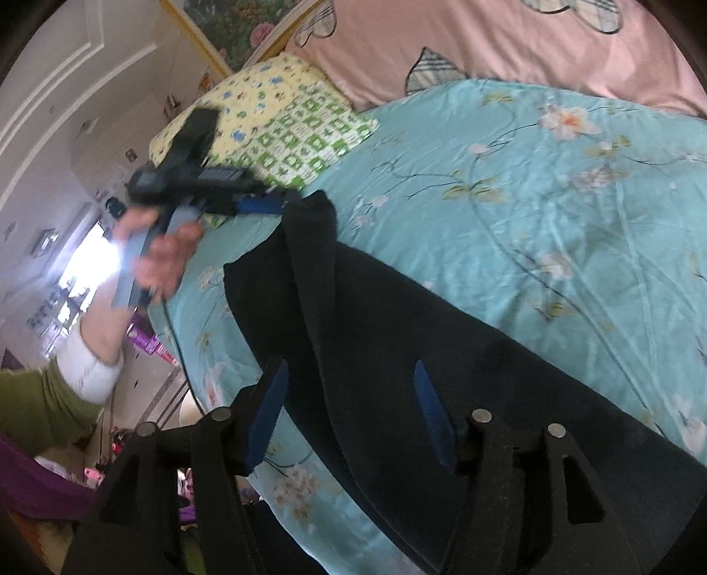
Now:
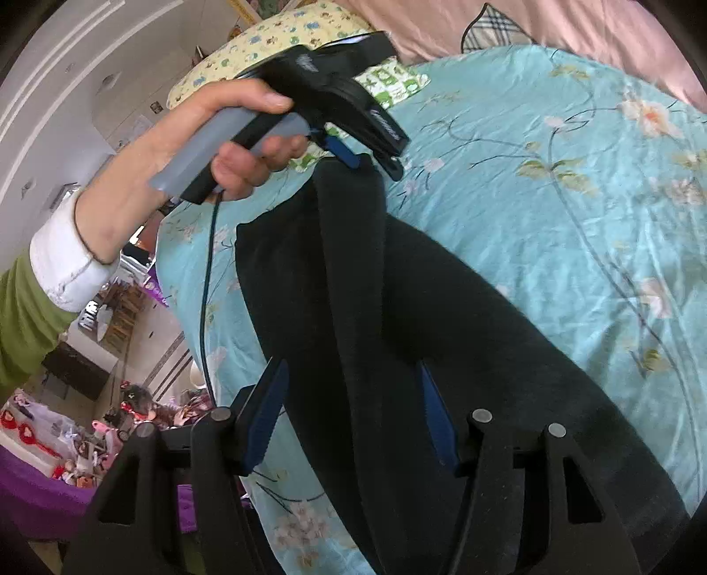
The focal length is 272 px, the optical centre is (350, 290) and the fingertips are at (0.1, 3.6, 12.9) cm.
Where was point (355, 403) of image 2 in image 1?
[326, 385]
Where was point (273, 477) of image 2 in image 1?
[270, 451]
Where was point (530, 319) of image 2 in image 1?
[448, 301]
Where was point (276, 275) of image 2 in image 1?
[260, 299]
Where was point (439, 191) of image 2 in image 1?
[383, 221]
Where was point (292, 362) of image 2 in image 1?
[289, 361]
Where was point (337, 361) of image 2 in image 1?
[313, 357]
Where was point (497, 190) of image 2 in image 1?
[426, 214]
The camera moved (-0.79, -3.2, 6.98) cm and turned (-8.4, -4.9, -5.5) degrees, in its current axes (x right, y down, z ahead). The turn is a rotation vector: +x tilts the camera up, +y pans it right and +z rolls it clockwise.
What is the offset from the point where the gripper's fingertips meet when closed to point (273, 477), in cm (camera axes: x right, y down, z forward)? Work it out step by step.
In image 1: (270, 451)
Lens distortion: too large to triangulate
Depth ≈ 16.1 cm
Right of the camera ≈ -5.7 cm
Down from the camera ≈ 13.8 cm
From the fingertips = (right, down, depth) - fingertips = (-5.7, 13.8, 16.1) - (0.1, 3.6, 12.9) = (-5.8, 10.2, 3.2) cm
Between the fingers? no
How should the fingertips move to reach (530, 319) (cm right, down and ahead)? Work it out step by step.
In image 1: (448, 301)
Lens distortion: too large to triangulate
Depth ≈ 14.0 cm
Right of the camera ≈ 11.0 cm
Down from the camera ≈ 1.7 cm
From the fingertips = (right, down, depth) - fingertips = (11.0, 1.7, 14.0) - (0.1, 3.6, 12.9) = (10.9, -1.9, 1.1) cm
Between the fingers? no
